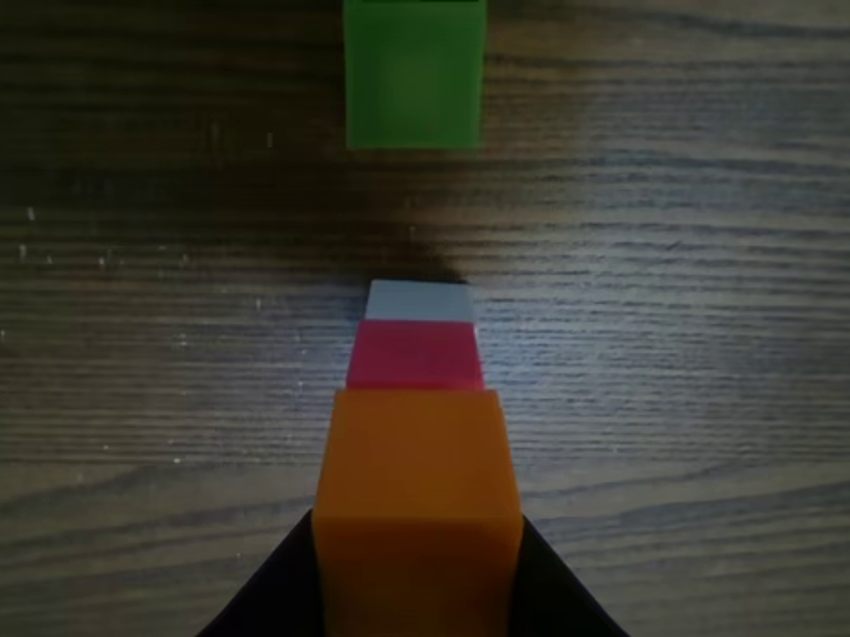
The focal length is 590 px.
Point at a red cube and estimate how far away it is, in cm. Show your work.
Location: (417, 355)
Edges: (352, 354), (477, 354)
Apparent size = 477 - 352 = 125 px
Actual size: about 2.4 cm
Distance from the camera = focal length * actual size / apparent size = 590 * 2.4 / 125 = 11.3 cm
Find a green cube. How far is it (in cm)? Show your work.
Location: (414, 73)
Edges: (344, 74), (483, 74)
Apparent size = 483 - 344 = 139 px
Actual size: about 2.6 cm
Distance from the camera = focal length * actual size / apparent size = 590 * 2.6 / 139 = 11.0 cm
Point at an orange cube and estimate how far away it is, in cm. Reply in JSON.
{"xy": [417, 492], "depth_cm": 7.9}
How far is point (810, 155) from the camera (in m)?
0.141
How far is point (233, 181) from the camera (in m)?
0.144
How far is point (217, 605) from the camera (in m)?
0.067
